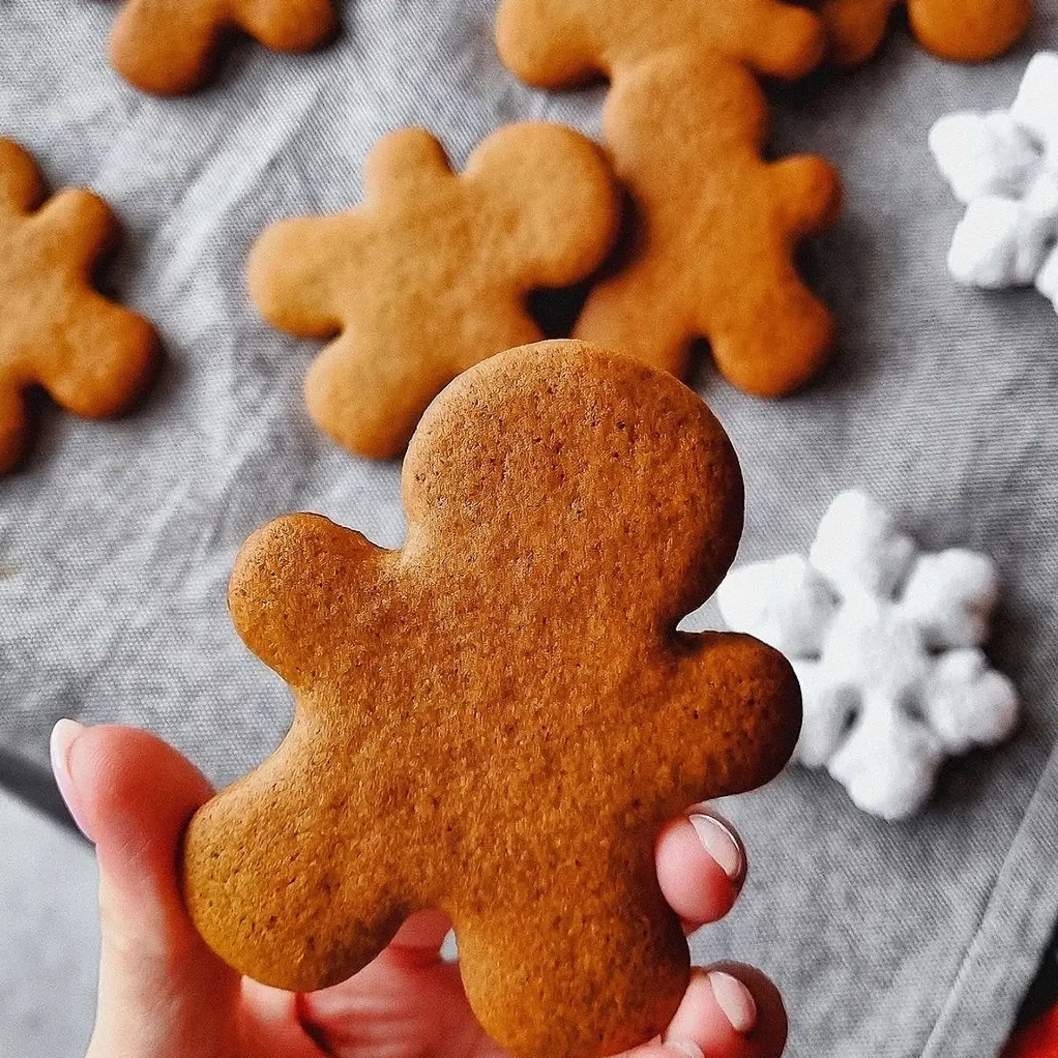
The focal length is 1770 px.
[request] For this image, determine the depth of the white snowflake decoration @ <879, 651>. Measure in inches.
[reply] 14.5 inches
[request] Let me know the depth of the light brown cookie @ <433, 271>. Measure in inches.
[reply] 15.3 inches
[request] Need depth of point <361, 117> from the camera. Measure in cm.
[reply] 42.0 centimeters
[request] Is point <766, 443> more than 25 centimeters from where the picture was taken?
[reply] Yes
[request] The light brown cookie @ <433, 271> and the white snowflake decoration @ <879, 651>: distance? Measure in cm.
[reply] 12.6 centimeters
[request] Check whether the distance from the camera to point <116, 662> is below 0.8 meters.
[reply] Yes
